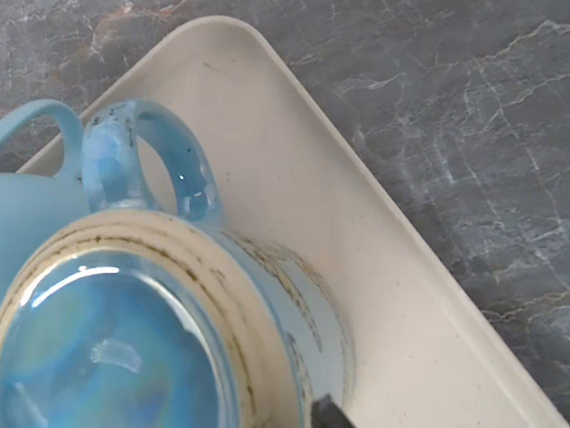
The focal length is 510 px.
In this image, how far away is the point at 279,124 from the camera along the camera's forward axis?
0.235 meters

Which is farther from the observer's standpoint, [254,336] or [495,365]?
[495,365]

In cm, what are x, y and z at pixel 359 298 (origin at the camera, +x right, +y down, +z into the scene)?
(2.6, 2.9, 21.9)

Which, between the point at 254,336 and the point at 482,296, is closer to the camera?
the point at 254,336

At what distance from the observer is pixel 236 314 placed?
114mm

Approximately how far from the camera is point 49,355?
117mm

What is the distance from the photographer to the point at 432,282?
0.216 m

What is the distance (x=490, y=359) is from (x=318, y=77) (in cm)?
11.8

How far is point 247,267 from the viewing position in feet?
0.412

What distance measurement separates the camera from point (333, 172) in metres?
0.227

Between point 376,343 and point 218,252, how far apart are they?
0.113 metres

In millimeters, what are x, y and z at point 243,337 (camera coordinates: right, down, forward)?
(-10, 24, 113)

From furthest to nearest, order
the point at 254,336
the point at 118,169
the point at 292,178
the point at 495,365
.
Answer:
the point at 292,178, the point at 495,365, the point at 118,169, the point at 254,336

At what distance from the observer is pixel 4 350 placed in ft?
0.394

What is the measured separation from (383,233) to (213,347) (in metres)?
0.123

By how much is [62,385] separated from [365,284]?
0.132 metres

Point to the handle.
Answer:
(154, 172)

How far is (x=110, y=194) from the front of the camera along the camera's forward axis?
0.455 feet
